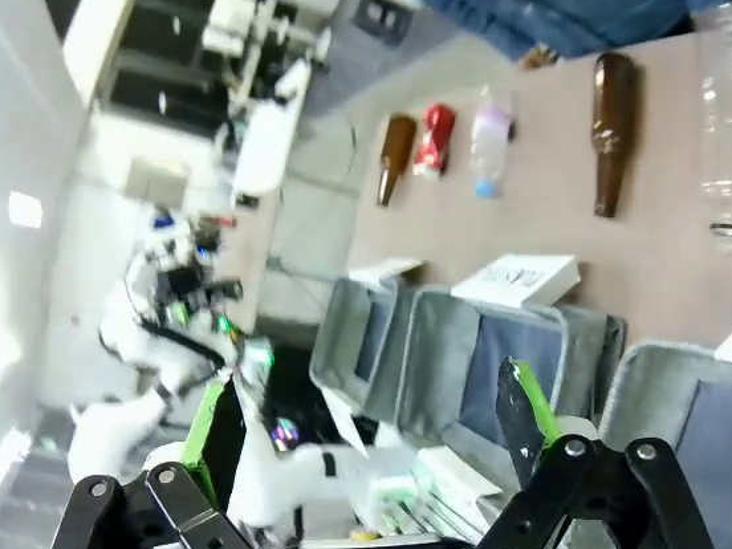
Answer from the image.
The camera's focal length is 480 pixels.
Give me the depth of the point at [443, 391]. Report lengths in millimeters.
Roughly 690 millimeters
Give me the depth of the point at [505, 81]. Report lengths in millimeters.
Roughly 722 millimeters
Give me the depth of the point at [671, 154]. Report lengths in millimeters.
Roughly 440 millimeters
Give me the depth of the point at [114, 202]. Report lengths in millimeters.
Roughly 5028 millimeters
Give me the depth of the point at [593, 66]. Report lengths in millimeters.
Roughly 554 millimeters
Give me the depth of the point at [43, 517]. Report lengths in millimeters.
Roughly 2760 millimeters
